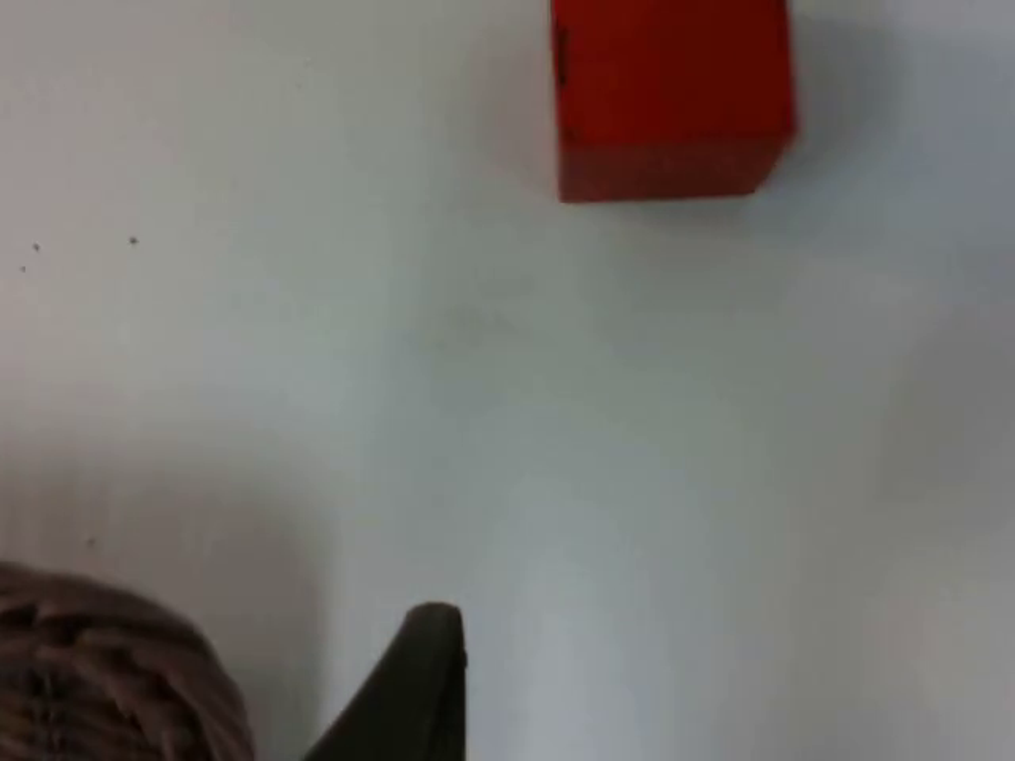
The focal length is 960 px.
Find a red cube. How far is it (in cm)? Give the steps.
Location: (674, 87)
Edge pixels: (558, 101), (794, 91)
Apparent size = √((794 - 558)² + (101 - 91)²) = 236 px
Real size ≈ 4.7 cm
Distance from the camera = focal length × real size / apparent size = 960 × 4.7 / 236 = 19.1 cm
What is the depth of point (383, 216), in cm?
25.0
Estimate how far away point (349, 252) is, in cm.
25.0
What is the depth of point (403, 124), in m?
0.252
